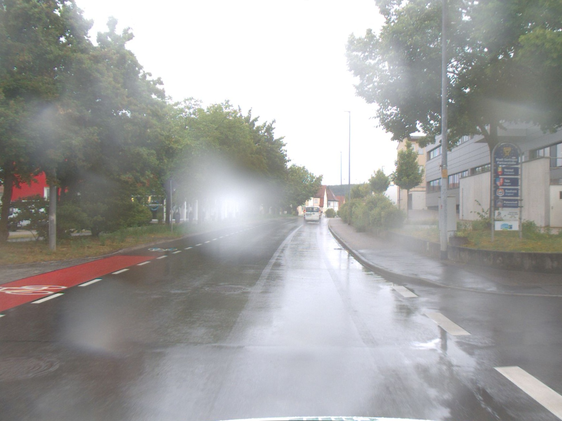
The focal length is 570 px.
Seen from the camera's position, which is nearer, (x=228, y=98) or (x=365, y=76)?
(x=365, y=76)

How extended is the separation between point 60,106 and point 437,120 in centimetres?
1129

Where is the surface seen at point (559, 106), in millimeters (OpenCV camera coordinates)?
(6809, -2425, 13586)

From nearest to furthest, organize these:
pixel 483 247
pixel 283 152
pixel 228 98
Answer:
pixel 483 247, pixel 228 98, pixel 283 152

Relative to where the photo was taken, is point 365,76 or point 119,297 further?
point 119,297

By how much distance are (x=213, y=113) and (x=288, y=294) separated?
80.1ft

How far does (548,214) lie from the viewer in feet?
95.6

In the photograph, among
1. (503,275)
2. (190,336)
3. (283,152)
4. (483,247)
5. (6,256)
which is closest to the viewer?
(190,336)

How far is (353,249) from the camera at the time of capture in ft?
66.5

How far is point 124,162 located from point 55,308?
746 cm

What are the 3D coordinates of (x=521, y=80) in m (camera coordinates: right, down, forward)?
(7.21, -3.73, 16.73)

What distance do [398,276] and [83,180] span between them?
14607 mm

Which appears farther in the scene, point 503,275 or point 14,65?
point 14,65

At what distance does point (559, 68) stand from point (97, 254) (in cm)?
1317

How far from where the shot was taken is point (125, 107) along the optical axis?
1766cm

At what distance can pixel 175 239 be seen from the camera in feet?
85.1

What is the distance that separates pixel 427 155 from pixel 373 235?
5285cm

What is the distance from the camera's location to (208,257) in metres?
42.6

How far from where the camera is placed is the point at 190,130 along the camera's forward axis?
32188 mm

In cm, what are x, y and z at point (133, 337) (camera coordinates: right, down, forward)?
(-173, 142, 672)

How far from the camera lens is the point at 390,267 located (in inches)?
551

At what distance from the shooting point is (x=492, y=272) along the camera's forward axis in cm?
1218

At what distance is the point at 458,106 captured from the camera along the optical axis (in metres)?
16.4
